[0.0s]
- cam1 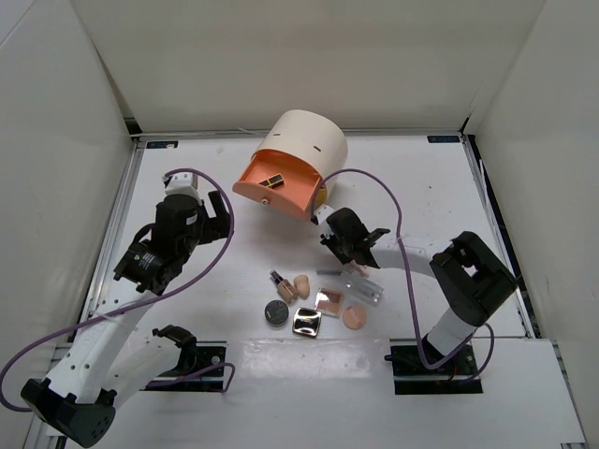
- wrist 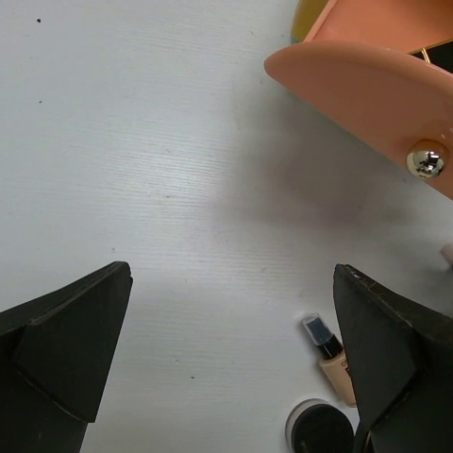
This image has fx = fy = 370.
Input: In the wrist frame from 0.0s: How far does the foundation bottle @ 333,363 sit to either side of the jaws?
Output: 0.093 m to the right
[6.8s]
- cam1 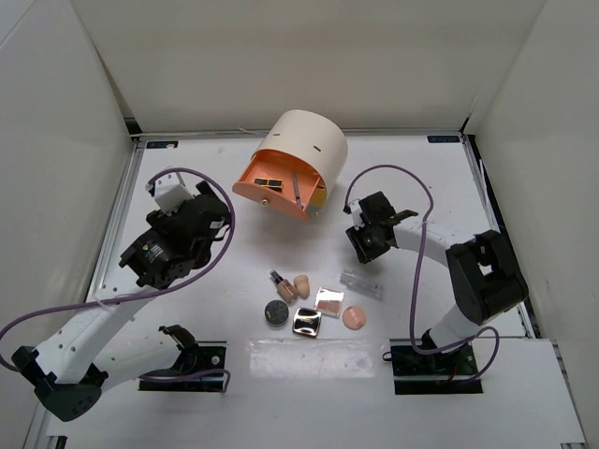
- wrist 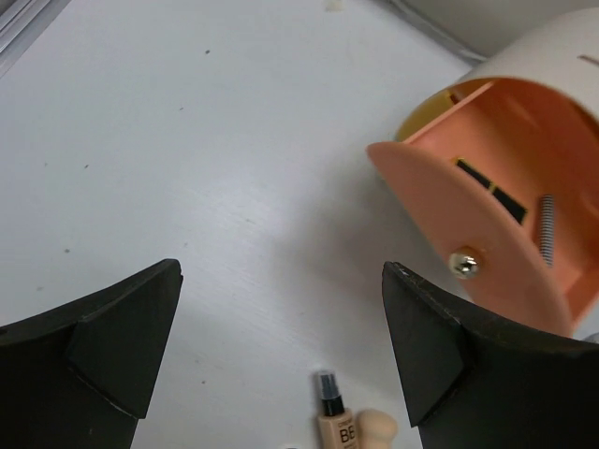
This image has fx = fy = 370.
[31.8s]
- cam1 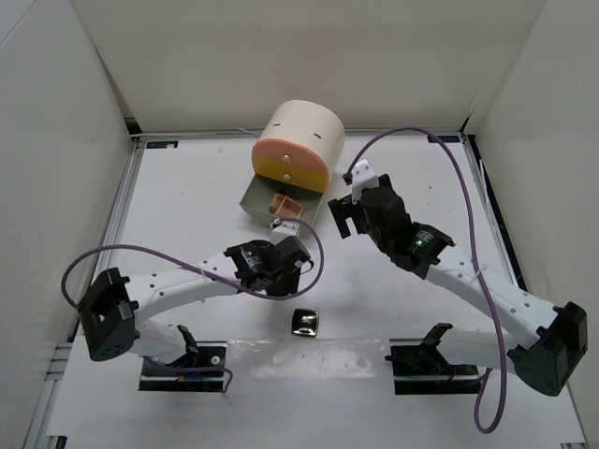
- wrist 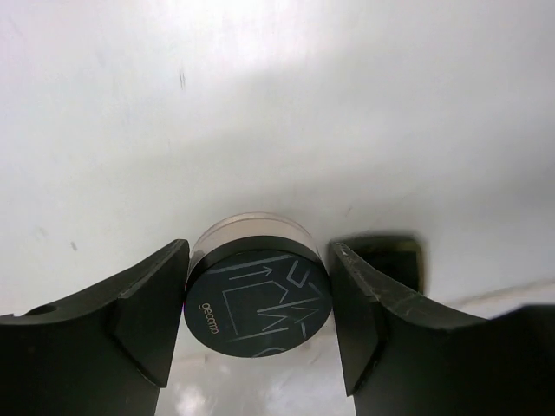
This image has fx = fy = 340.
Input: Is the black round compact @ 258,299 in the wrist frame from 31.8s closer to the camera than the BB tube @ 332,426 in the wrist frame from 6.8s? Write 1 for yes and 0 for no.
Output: 1
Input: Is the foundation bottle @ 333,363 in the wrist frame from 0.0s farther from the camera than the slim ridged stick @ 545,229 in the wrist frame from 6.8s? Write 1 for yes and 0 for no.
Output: 1
